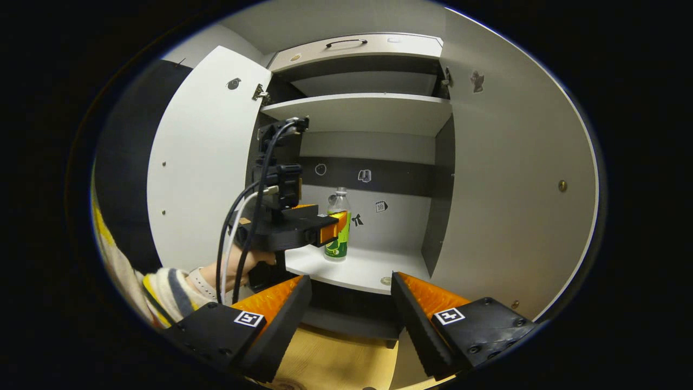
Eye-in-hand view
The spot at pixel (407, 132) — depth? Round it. The spot at pixel (407, 132) lies at roughly 51 cm from the camera.
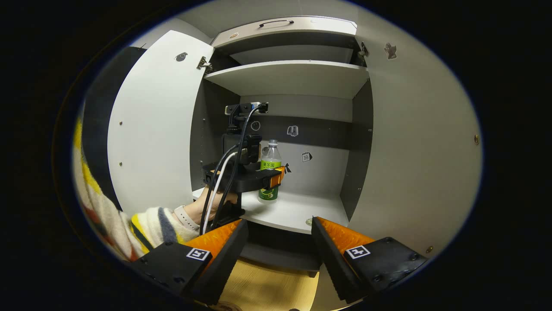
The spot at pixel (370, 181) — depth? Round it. The spot at pixel (370, 181) lies at roughly 21 cm from the camera.
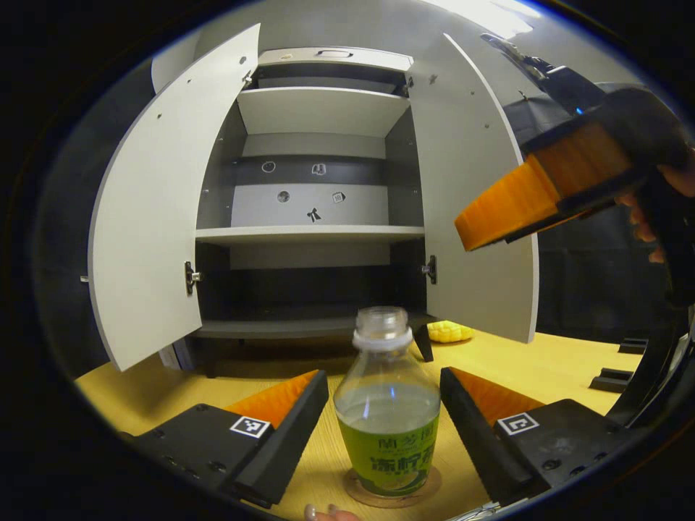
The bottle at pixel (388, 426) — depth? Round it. The bottle at pixel (388, 426) lies at roughly 9 cm from the camera.
